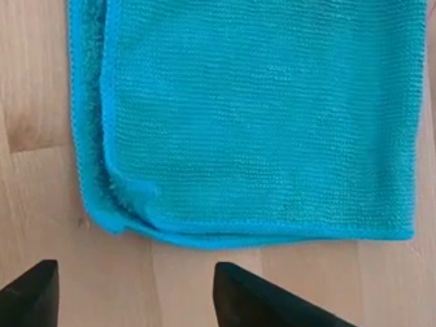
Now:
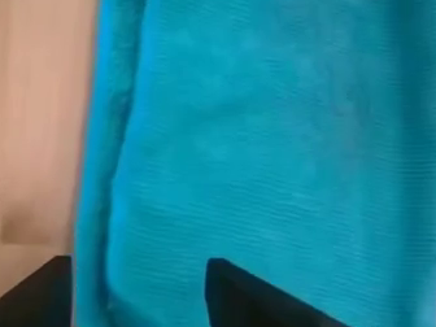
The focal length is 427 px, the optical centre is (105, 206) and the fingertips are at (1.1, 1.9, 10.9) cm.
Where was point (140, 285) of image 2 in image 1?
[136, 165]
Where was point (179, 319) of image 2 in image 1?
[176, 191]
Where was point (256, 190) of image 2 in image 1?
[233, 68]
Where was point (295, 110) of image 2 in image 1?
out of view
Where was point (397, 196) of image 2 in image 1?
[372, 54]
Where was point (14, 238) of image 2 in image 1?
[22, 146]
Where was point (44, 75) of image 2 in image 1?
out of view
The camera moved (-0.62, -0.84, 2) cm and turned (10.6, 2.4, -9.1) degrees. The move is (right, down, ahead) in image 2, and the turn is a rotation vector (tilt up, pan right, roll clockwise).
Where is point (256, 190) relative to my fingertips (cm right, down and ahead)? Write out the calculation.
Same point in image 1: (233, 68)
Lens distortion: small
Without the rotation = (233, 68) rotated by (-10.6, -2.4, 9.1) degrees = (223, 171)
Disparity in x = 223 - 256 = -33 px
Pixels from centre = 223 - 105 = 118 px
Depth = (focal length * move right - pixels from centre * move ahead) / disparity = (427 * (-0.62) - 118 * 2) / (-33) = (-264.74 - 236) / (-33) = -500.74 / (-33) = 15.2 cm
Right of the camera = (x - centre x) * depth / focal length = (256 - 105) * 15.2 / 427 = 5.4 cm
Down from the camera = (y - centre y) * depth / focal length = (190 - 206) * 15.2 / 427 = -0.6 cm
From the fingertips = (right, down, depth) - fingertips = (5.4, -0.6, 15.2) - (1.1, 1.9, 10.9) = (4.3, -2.5, 4.3) cm
Between the fingers? no
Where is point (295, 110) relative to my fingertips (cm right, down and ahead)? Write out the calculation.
Same point in image 1: out of view, so can't triangulate
Depth by eye ≈ 16.4 cm
Right of the camera = (x - centre x) * depth / focal length = (295 - 105) * 16.4 / 427 = 7.3 cm
Down from the camera = (y - centre y) * depth / focal length = (110 - 206) * 16.4 / 427 = -3.7 cm
From the fingertips = (right, down, depth) - fingertips = (7.3, -3.7, 16.4) - (1.1, 1.9, 10.9) = (6.2, -5.6, 5.5) cm
Between the fingers? no
